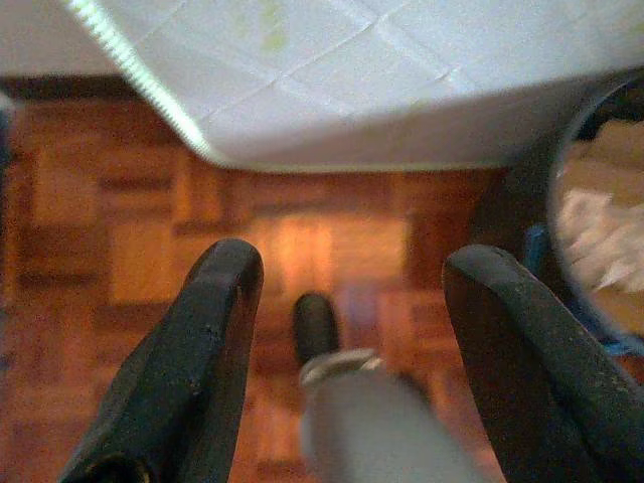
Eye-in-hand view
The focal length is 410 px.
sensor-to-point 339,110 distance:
431 millimetres
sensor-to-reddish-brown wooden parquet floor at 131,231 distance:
655 millimetres
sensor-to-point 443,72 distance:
356 millimetres
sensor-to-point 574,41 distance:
317 millimetres
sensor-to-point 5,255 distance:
655 millimetres
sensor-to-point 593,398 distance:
58 millimetres
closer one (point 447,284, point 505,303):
point 505,303
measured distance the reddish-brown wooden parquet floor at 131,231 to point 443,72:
527 millimetres
